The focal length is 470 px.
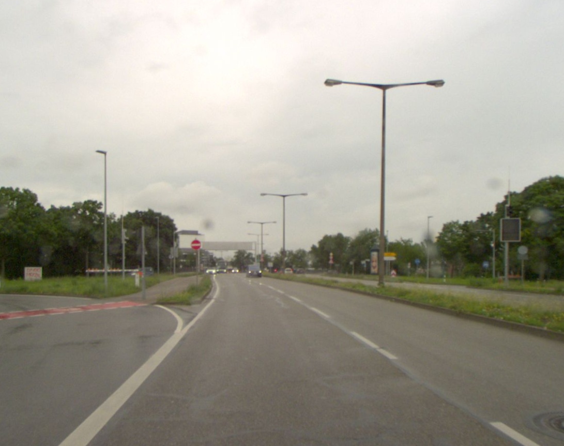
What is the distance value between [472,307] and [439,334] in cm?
298

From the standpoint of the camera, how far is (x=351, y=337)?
10.0 meters

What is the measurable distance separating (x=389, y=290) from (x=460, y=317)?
778cm

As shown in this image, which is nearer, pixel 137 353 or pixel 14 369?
pixel 14 369

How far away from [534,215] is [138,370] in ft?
178

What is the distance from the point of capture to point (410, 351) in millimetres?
8452

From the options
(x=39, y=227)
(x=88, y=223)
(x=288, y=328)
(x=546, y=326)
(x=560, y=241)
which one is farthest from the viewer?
(x=88, y=223)

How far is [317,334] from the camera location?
1048cm

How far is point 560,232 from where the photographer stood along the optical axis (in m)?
53.9

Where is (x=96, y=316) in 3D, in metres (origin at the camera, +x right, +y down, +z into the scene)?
(-6.46, 3.23, 15.47)

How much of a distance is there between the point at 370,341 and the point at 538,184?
53892 millimetres

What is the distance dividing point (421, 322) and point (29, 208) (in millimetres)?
59242

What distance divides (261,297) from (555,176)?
4964 centimetres

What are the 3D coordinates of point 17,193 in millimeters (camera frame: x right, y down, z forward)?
(-35141, -3860, 59876)

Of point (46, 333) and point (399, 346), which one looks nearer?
point (399, 346)

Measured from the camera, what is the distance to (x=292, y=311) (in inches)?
608

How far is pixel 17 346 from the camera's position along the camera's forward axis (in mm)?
9576

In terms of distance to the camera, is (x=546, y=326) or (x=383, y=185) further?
(x=383, y=185)

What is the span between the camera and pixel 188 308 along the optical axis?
18.0 meters

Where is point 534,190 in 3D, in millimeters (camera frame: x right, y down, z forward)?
(27484, -3317, 55300)

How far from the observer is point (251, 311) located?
50.0 ft

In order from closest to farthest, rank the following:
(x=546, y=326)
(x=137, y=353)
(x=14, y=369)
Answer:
(x=14, y=369) < (x=137, y=353) < (x=546, y=326)

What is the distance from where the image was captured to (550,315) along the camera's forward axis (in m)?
10.8
